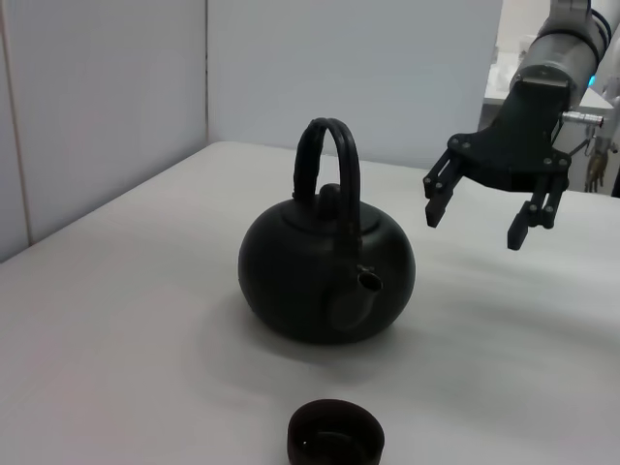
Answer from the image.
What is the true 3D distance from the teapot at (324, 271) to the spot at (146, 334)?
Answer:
From the teapot at (324, 271) to the spot at (146, 334) it is 0.143 meters.
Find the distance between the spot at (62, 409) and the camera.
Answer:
Along the camera's viewing axis, the spot at (62, 409) is 0.360 meters out.
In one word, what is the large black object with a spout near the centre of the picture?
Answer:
Teapot
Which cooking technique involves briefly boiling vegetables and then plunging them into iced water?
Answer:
Blanching
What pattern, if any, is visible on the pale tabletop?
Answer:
None; it is plain
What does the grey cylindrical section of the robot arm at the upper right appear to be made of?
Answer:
Metal
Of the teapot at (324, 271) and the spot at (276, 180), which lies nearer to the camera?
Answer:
Of the spot at (276, 180) and the teapot at (324, 271), the one nearer the lens is the teapot at (324, 271).
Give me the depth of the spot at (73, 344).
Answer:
The spot at (73, 344) has a depth from the camera of 0.420 meters.
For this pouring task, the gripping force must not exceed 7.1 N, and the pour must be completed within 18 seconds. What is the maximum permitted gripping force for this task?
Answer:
The maximum permitted gripping force is 7.1 N.
